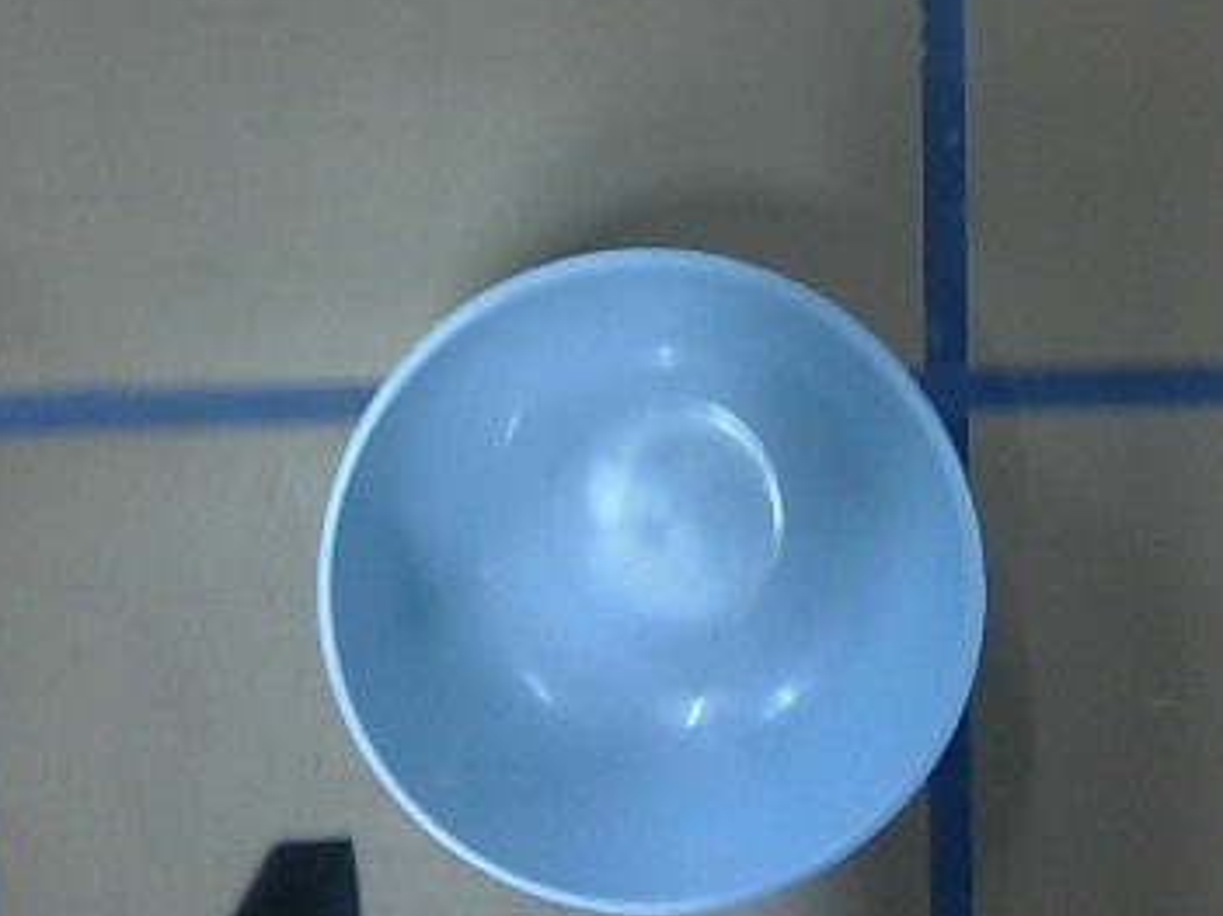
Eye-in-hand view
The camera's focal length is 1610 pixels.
(1) Looking at the blue bowl, how wide is it, in meters? Reply in plain English.
Solution: It measures about 0.121 m.
